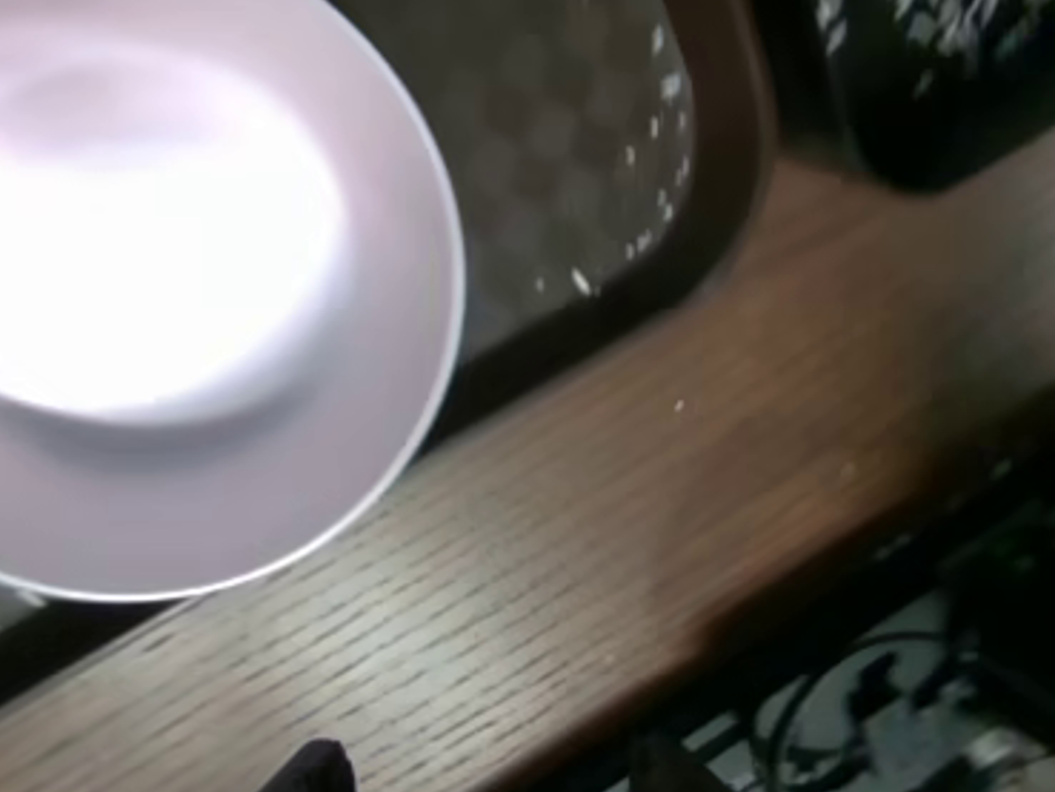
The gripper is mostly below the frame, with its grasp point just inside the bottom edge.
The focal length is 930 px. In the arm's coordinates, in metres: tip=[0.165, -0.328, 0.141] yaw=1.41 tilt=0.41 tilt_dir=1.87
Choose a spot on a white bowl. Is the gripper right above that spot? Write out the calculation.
White bowl: pixel (90, 233)
Where the gripper would land: (277, 467)
Gap right in the picture ~ -0.034 m
Gap up in the picture ~ 0.050 m
Picture right, in the arm's axes = (cos(yaw), sin(yaw)) = (cos(1.41), sin(1.41)) = (0.160, 0.987)
Picture up, in the arm's axes = (-sin(yaw), cos(yaw)) = (-0.987, 0.160)
Move = gap right * picture right + gap up * picture up = -0.034 * (0.160, 0.987) + 0.050 * (-0.987, 0.160) = (-0.055, -0.026) m
New position = tip + move = (0.165, -0.328) + (-0.055, -0.026) = (0.110, -0.354) m
Length of the move = sqrt((-0.055)**2 + (-0.026)**2) = 0.061 m
Lined up (within 0.02 m)? 0.061 >= 0.02, so no
